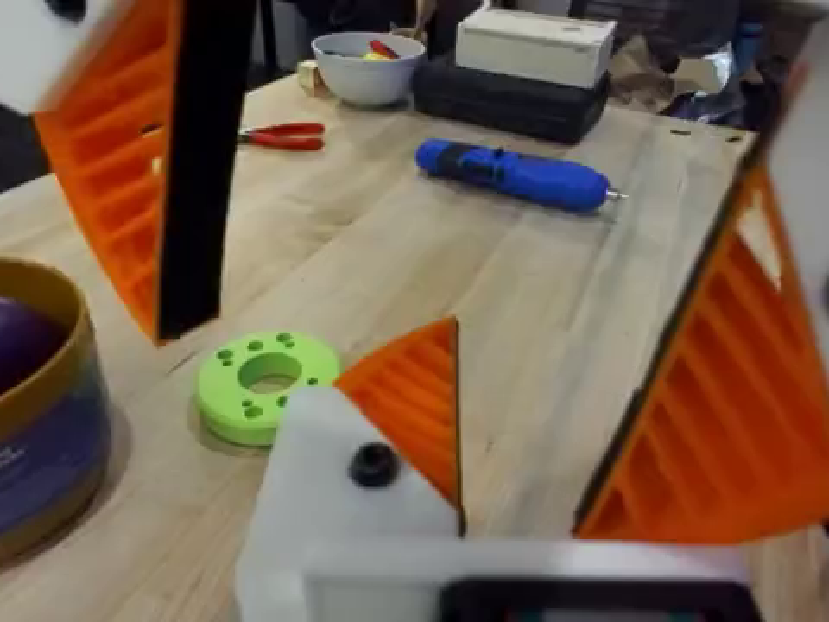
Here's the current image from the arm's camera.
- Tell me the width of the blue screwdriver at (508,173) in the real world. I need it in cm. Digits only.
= 4.5
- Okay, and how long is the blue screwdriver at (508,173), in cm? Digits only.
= 21.3
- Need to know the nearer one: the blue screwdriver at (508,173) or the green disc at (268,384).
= green disc
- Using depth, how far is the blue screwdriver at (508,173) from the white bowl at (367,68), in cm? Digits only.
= 29.1
